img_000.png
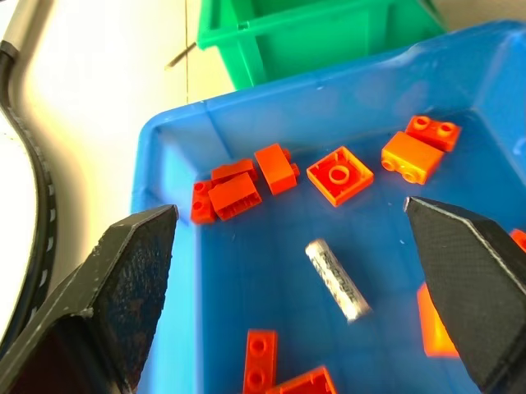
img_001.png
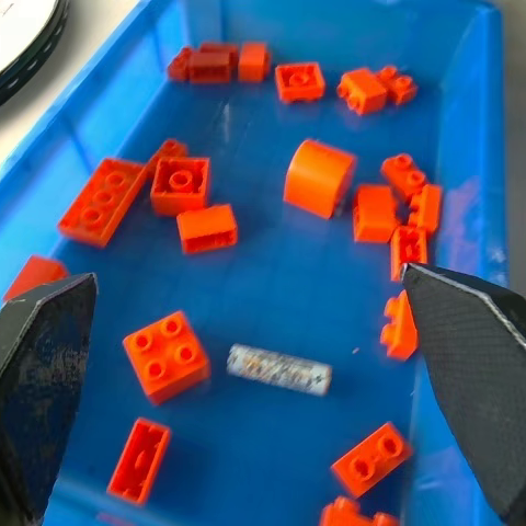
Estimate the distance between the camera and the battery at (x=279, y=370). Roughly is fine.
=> About 19 cm.
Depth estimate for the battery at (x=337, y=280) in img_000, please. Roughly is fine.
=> Its depth is about 18 cm.
